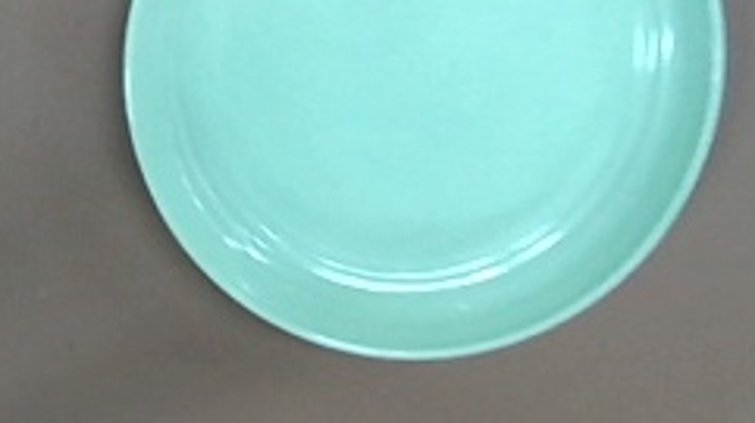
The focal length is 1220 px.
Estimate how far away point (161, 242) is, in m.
0.436
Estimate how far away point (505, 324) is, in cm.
42.6
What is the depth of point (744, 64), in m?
0.425
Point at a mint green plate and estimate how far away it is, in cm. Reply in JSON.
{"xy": [427, 39], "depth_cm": 41.8}
